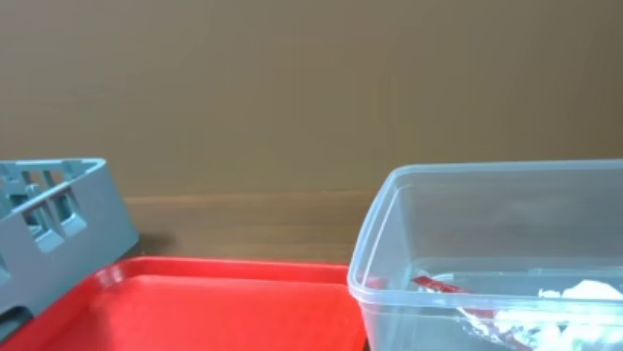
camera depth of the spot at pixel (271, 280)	46.7 centimetres
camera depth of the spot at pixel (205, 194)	70.5 centimetres
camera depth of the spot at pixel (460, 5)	51.8 centimetres
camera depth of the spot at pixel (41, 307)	47.3 centimetres
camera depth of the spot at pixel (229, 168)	68.2 centimetres
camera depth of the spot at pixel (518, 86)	53.4 centimetres
